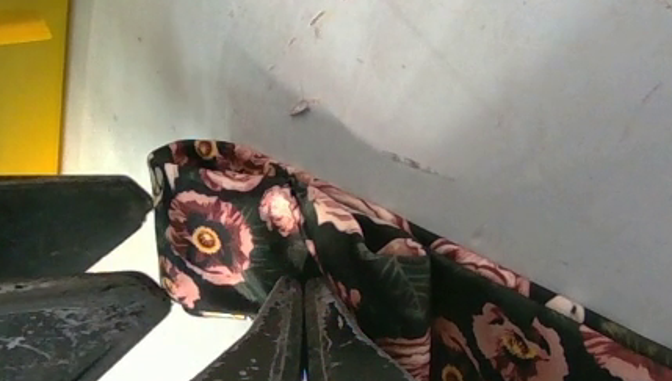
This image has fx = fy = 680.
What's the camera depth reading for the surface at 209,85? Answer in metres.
Around 0.176 meters.
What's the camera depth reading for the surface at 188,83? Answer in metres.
Around 0.183 meters.
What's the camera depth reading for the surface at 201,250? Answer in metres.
Around 0.152 meters.
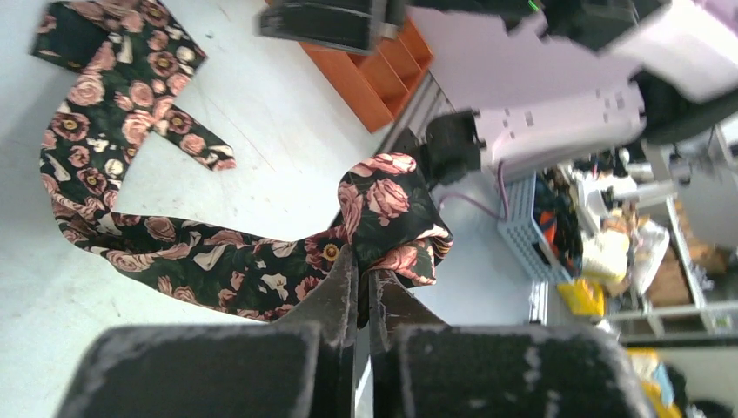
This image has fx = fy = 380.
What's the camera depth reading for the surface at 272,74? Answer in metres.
Around 0.474 meters.
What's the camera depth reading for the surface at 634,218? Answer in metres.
Around 4.434 meters.
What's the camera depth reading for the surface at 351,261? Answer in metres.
Around 0.123 meters.
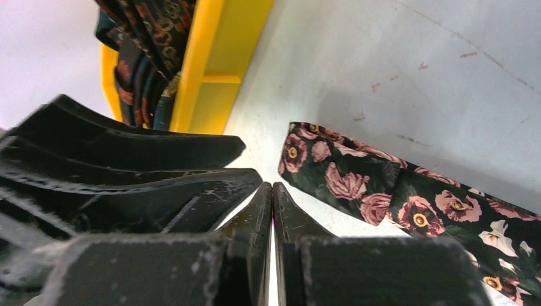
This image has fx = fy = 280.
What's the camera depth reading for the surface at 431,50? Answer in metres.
Around 0.133 meters.
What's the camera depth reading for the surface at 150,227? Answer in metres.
Around 0.150 meters.
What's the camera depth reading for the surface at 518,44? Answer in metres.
Around 0.110 meters.
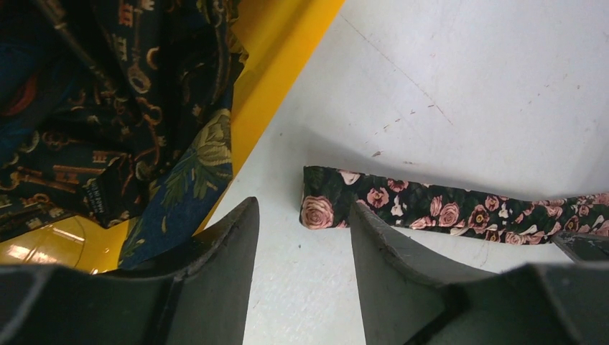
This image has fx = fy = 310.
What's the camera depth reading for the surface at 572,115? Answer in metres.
Around 0.324 meters.
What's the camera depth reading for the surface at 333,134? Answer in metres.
Around 0.202 meters.
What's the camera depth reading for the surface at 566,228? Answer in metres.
Around 0.321 meters.
